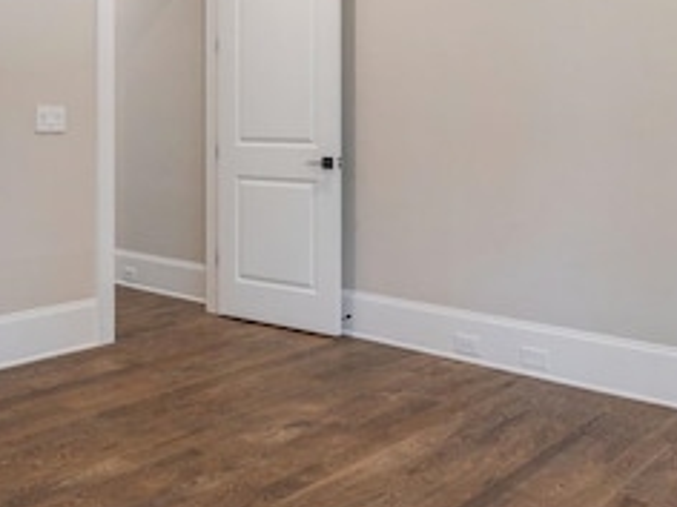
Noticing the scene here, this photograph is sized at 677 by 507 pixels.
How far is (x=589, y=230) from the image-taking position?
155 inches

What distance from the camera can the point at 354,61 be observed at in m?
4.53

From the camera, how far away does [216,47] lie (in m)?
4.84

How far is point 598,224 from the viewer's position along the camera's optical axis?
12.8 feet

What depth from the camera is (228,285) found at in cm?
500

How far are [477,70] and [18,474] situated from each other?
2726mm

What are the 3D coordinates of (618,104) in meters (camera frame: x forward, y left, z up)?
(3.78, -1.19, 0.67)

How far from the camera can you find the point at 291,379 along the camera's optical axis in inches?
155

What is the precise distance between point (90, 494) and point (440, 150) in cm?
242

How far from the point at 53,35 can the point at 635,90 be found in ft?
8.86

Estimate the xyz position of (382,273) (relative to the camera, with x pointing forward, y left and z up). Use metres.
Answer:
(4.60, -0.21, -0.08)

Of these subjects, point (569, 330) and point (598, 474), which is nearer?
point (598, 474)

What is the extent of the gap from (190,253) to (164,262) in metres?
0.25

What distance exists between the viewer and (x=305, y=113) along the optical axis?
4548 mm

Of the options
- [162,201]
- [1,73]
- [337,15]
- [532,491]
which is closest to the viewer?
[532,491]

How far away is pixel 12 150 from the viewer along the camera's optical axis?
381cm

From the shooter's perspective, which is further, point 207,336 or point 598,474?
point 207,336

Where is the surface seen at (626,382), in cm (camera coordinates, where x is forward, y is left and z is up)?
(392, -119, -51)

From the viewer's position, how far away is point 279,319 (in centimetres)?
482

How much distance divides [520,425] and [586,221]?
986mm

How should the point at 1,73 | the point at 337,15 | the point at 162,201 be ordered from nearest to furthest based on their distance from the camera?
1. the point at 1,73
2. the point at 337,15
3. the point at 162,201

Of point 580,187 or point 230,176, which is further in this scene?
point 230,176

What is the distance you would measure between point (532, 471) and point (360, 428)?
2.10 ft
